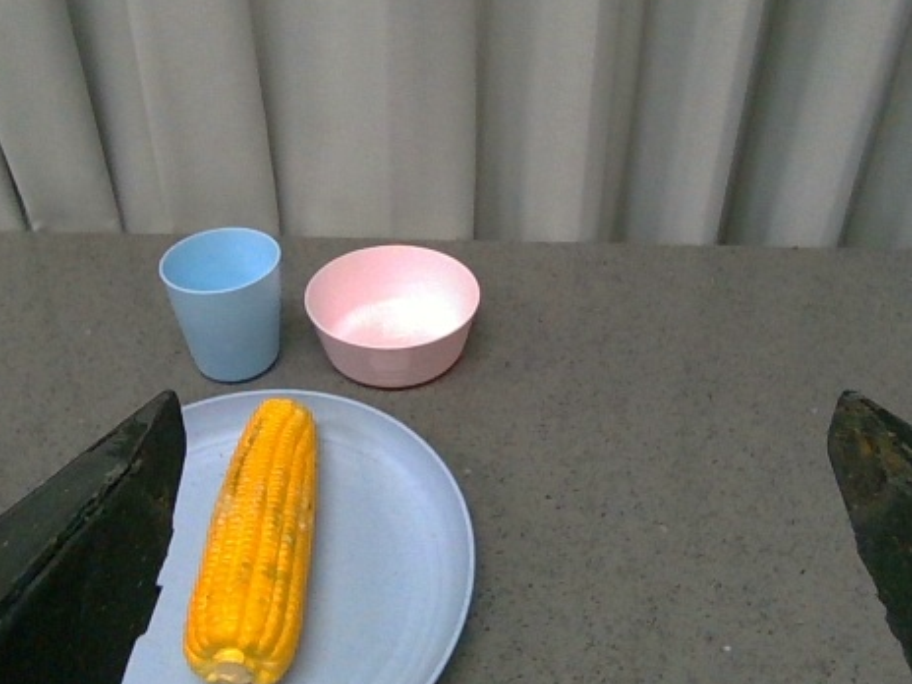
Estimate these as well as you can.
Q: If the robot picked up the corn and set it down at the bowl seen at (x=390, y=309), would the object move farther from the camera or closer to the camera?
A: farther
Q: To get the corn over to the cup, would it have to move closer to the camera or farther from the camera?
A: farther
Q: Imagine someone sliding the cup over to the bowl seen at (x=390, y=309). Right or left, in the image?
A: right
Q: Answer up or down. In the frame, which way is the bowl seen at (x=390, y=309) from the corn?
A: up
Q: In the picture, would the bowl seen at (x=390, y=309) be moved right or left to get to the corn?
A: left
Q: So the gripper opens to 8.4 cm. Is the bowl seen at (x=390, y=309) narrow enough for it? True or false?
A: false
